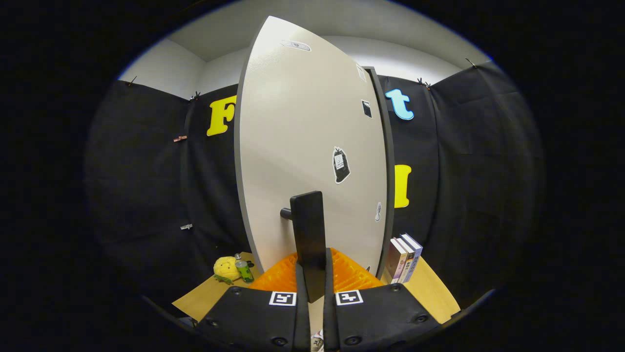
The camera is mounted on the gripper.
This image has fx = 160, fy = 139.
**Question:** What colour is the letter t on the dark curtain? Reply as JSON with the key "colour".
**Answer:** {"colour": "light blue"}

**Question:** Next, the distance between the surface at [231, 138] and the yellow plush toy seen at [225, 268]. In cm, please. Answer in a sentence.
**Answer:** The estimated distance from the yellow plush toy seen at [225, 268] to the surface at [231, 138] is 88.8 cm.

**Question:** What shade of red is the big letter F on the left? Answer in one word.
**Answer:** Yellow

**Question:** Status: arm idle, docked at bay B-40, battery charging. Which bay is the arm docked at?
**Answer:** The arm is docked at bay B-40.

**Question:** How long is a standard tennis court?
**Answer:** A standard tennis court is about 23.77 metres (78 feet) long.

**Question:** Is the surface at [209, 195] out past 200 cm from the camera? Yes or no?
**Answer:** No

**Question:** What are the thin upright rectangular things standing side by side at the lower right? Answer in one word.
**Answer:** Books

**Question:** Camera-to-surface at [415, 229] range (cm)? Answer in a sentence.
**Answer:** The surface at [415, 229] has a depth from the camera of 102.2 cm.

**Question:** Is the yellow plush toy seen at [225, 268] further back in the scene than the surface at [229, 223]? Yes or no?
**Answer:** No

